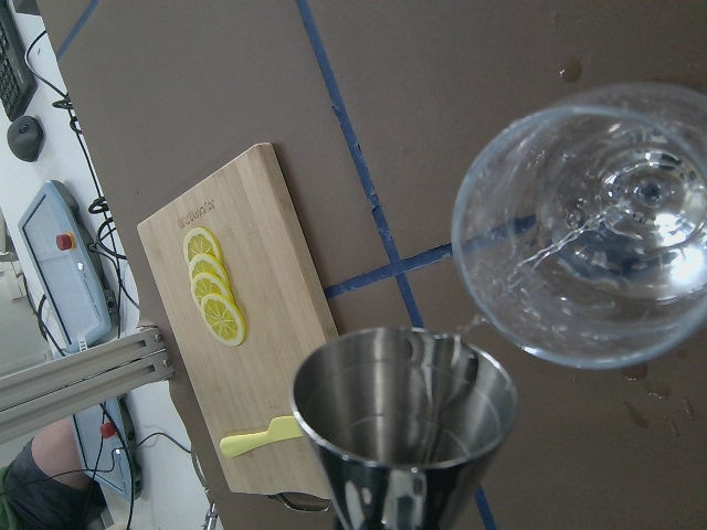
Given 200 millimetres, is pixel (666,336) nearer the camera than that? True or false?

true

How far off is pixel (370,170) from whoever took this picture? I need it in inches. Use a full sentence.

The depth of pixel (370,170) is 15.5 inches.

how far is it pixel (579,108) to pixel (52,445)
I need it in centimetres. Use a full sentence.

From pixel (579,108) to pixel (52,445) it is 143.7 centimetres.

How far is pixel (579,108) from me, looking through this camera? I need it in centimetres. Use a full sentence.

The camera sees pixel (579,108) at a depth of 13.2 centimetres.

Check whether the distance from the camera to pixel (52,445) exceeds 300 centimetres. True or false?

false

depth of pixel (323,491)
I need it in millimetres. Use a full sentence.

Pixel (323,491) has a depth from the camera of 491 millimetres.

